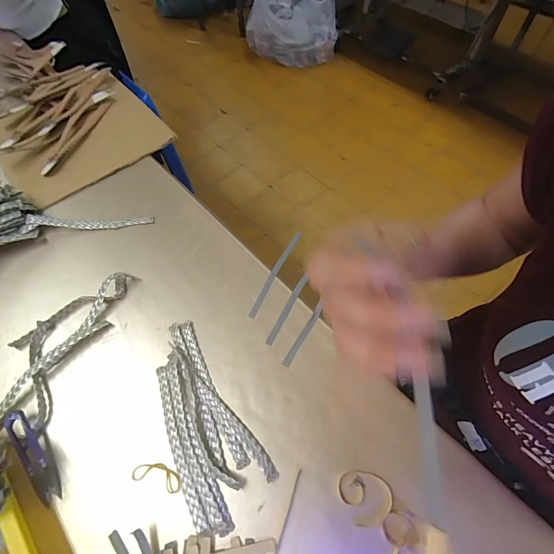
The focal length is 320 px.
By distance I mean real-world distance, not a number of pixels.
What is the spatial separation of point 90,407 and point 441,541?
38.1 centimetres

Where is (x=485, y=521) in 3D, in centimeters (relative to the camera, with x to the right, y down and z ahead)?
(19.6, 23.0, 30.9)

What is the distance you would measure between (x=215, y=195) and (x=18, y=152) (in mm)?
954

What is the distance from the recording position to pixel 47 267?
45.1 centimetres

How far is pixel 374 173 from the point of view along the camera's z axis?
1.518 metres

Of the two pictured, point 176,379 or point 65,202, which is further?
point 65,202

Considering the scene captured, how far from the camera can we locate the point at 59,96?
613 millimetres

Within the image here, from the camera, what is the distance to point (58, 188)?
0.518 metres

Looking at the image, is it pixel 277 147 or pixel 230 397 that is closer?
pixel 230 397

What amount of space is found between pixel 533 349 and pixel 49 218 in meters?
0.567

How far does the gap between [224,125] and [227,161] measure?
26.1 centimetres

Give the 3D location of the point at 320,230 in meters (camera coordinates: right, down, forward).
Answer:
(0.178, -0.192, 1.332)

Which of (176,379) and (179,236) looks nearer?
(176,379)

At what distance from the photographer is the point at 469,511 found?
31.2cm

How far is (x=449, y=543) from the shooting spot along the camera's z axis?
0.981 ft

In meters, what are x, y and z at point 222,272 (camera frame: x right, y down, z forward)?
(-0.074, -0.006, 0.442)

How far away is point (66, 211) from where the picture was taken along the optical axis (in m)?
0.490

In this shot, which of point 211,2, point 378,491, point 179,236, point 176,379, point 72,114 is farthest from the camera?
point 211,2

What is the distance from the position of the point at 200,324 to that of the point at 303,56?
1990 mm

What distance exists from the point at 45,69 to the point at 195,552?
0.896 meters

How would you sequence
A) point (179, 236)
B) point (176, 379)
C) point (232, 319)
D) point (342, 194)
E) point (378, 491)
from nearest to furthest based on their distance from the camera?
1. point (378, 491)
2. point (176, 379)
3. point (232, 319)
4. point (179, 236)
5. point (342, 194)

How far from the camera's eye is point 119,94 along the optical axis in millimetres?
620

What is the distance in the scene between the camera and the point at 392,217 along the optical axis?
4.828 feet
